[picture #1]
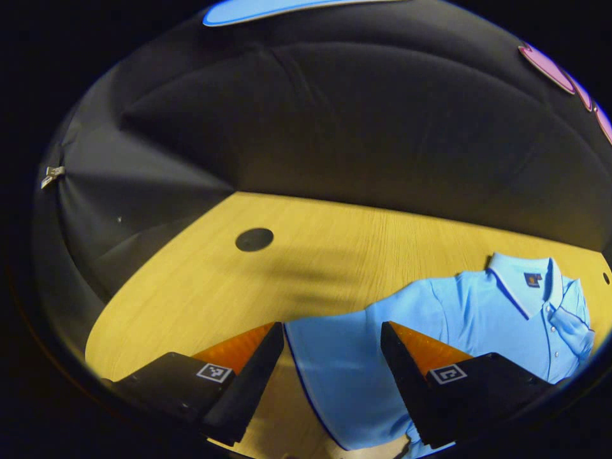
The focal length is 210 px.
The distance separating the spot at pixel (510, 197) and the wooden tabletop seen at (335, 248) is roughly 10.6 inches.
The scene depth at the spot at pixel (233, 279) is 8.4 inches.
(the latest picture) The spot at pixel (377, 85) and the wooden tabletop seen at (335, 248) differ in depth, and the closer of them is the spot at pixel (377, 85).
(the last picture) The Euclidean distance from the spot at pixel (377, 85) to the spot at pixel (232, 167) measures 9.9 inches.
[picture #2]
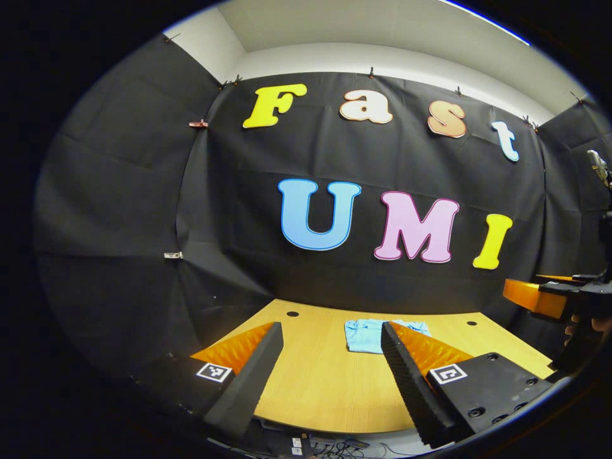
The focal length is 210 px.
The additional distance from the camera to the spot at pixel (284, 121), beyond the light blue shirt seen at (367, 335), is 7.6 inches.
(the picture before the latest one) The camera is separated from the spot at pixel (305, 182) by 11.8 inches.
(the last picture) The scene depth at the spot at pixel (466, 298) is 28.6 inches.
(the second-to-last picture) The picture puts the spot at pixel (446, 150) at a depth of 6.9 inches.
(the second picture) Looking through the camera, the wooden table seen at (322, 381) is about 15.2 inches away.
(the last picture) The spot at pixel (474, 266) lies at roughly 27.6 inches from the camera.
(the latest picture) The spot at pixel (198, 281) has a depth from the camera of 32.0 inches.
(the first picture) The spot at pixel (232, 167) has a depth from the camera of 12.1 inches.
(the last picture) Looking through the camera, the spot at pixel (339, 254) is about 32.6 inches away.
